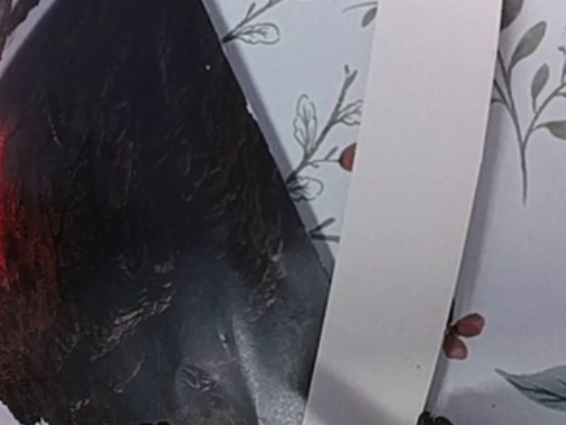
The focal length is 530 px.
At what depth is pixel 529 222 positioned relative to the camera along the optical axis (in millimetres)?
87

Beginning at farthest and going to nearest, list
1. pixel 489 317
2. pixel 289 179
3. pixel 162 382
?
pixel 162 382, pixel 289 179, pixel 489 317

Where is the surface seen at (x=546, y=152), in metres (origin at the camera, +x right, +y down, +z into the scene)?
(0.046, -0.010, 0.084)

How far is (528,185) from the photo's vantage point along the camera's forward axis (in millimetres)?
86

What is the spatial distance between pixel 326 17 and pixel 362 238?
0.154 ft

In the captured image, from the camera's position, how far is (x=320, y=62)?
0.356 ft

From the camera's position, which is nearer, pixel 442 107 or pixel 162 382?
pixel 442 107

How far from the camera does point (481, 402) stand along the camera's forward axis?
0.092m

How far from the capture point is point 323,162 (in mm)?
109

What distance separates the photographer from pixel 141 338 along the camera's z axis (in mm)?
140

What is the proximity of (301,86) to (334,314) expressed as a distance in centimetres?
4.8

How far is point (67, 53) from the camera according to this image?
0.520 feet

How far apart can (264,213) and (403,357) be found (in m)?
0.043

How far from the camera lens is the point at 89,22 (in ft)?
0.499

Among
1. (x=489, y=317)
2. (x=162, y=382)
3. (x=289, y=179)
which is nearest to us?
(x=489, y=317)

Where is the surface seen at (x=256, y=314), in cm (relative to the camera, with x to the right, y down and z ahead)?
(-0.6, 2.3, 11.8)

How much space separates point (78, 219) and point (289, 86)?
0.082 metres

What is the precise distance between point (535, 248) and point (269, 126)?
6.2 centimetres

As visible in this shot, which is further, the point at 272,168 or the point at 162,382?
the point at 162,382

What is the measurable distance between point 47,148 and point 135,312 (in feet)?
0.219

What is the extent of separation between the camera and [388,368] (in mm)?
101

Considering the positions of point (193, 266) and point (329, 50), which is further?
point (193, 266)

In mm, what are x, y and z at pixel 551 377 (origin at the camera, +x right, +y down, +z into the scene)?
(48, 31, 85)
